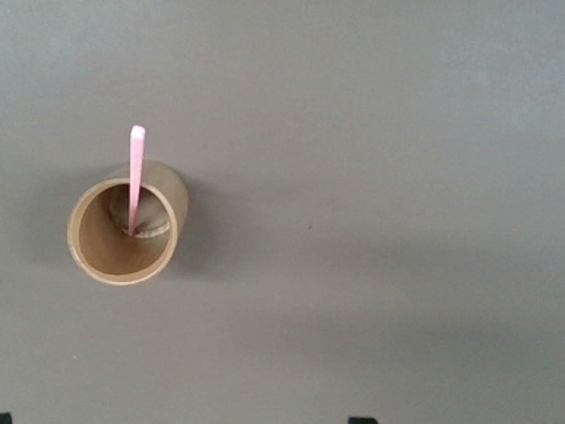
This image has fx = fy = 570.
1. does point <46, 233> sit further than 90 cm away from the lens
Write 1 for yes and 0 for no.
0
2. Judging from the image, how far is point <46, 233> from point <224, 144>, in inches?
~7.7 in.
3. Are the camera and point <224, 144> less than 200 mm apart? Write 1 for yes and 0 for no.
0
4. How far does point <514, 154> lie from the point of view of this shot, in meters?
~0.561 m.
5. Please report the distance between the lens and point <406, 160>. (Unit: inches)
~21.8 in.
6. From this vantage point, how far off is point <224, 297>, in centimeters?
~56.6 cm.
